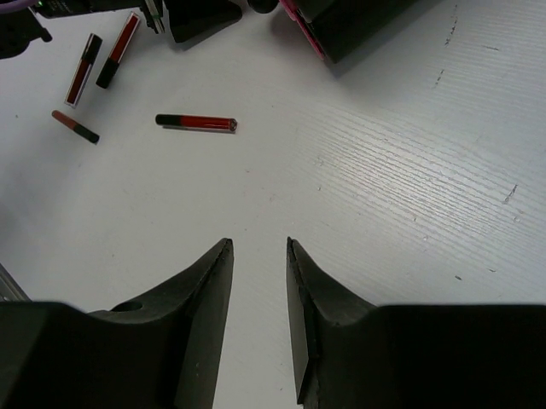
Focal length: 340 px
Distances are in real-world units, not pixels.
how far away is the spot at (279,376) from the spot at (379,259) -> As the crow flies, the spot at (379,259) to the spot at (279,376) is 134mm.
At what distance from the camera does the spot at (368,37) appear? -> In this image, the depth of the spot at (368,37) is roughly 288mm.
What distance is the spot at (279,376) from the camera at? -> The z-distance from the camera to the spot at (279,376) is 290mm.
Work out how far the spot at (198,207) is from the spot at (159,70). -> The spot at (159,70) lies at a distance from the spot at (198,207) of about 184mm.
